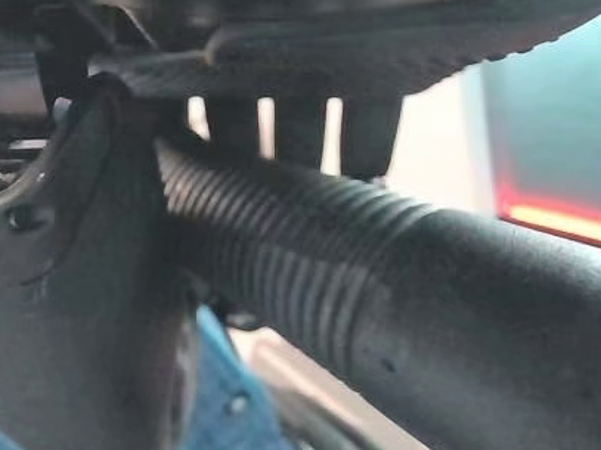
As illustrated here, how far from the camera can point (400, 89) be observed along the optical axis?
0.090m

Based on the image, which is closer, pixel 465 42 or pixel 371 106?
pixel 465 42

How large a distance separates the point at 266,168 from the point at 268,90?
0.017 meters

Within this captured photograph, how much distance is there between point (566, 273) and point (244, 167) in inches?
2.32

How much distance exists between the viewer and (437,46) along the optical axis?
69 millimetres

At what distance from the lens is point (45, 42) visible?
58 mm

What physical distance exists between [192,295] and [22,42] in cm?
5.7

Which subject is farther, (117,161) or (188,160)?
(188,160)

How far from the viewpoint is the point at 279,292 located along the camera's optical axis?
79 mm

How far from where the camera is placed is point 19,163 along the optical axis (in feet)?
0.189

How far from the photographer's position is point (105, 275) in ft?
0.228

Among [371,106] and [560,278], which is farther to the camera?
[371,106]

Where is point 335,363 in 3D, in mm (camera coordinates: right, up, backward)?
(6, -23, -75)

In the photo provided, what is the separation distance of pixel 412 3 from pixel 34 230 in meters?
0.059

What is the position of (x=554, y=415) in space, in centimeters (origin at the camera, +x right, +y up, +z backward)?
(3.1, -2.4, -5.9)

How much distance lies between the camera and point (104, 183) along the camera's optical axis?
0.218ft

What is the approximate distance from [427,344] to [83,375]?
0.057 meters

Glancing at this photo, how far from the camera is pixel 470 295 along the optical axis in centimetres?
6.7

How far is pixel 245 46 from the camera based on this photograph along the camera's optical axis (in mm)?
64

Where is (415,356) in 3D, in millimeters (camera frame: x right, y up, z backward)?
(17, -19, -67)

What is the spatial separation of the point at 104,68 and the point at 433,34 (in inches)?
2.00
